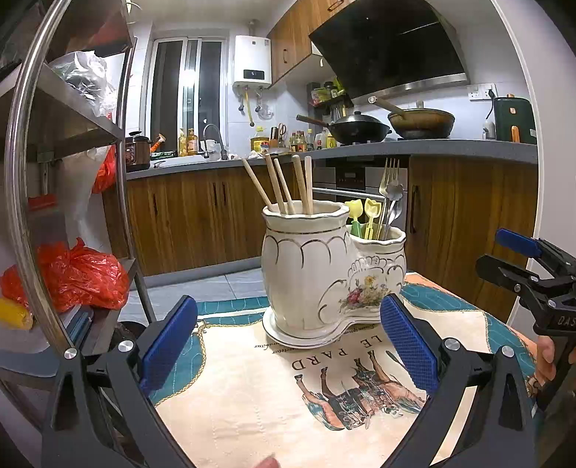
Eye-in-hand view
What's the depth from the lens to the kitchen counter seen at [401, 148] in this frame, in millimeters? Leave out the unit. 609
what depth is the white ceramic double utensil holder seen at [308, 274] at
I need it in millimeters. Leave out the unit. 193
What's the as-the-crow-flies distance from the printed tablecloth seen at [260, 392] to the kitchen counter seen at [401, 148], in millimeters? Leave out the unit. 708
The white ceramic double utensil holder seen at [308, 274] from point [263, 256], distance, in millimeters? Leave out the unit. 51
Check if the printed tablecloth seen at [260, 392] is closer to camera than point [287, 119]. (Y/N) Y
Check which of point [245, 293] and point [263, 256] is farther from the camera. point [245, 293]
